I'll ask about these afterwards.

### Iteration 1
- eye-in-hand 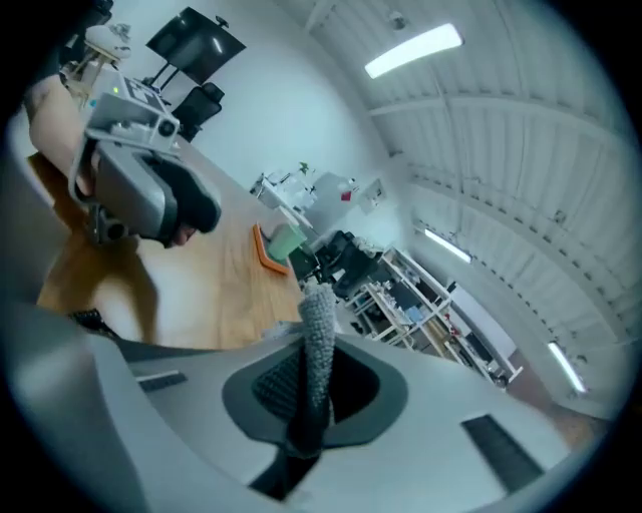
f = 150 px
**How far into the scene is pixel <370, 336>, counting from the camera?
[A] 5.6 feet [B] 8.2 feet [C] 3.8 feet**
B

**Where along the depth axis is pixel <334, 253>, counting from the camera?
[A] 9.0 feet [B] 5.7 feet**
A

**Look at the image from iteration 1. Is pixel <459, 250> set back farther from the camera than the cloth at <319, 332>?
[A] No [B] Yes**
B


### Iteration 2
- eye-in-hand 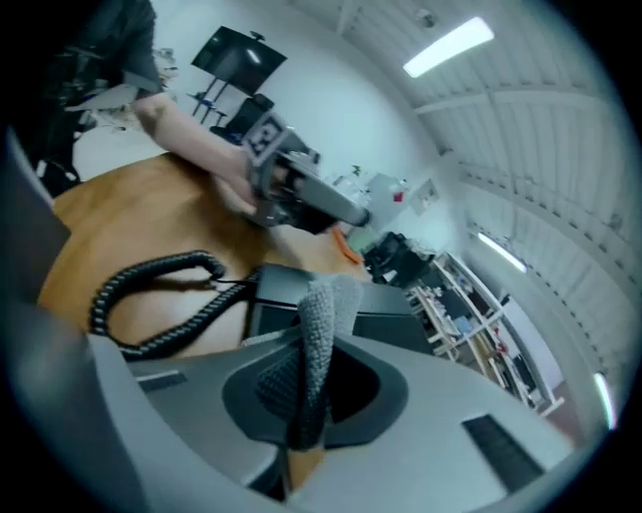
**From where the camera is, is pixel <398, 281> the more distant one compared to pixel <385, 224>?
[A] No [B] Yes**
A

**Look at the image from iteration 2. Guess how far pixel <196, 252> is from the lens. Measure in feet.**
0.4 feet

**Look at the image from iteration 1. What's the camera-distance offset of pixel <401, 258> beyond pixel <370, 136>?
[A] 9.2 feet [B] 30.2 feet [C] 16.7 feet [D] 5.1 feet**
D

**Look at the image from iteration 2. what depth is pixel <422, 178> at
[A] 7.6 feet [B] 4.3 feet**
A

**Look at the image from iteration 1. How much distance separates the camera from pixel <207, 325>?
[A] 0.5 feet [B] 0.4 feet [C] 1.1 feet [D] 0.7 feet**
A

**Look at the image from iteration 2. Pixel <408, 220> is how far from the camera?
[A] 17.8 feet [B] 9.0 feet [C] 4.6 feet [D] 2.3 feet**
B

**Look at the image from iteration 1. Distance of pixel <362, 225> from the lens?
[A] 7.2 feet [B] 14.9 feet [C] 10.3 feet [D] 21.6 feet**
C

